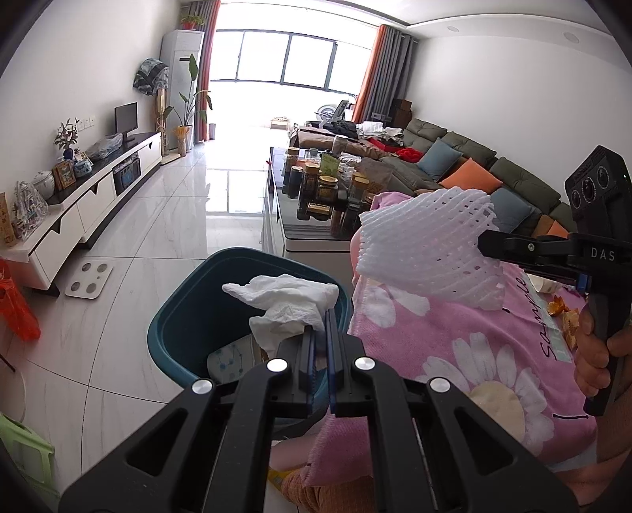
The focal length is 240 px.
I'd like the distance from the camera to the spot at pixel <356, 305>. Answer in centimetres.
21.8 centimetres.
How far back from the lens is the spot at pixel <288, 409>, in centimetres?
6.6 centimetres.
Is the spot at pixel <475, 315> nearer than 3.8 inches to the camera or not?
No.
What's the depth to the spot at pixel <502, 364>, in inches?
6.3 inches.
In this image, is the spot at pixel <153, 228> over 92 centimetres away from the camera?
Yes.
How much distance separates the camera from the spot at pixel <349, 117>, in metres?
3.284 metres.
